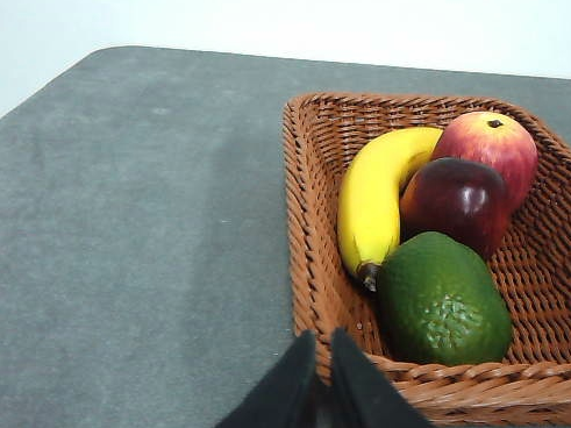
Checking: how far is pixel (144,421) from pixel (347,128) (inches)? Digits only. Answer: 10.7
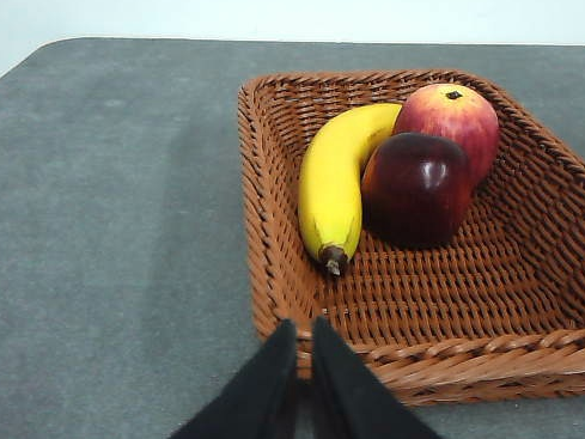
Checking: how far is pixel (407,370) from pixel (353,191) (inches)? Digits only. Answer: 5.5
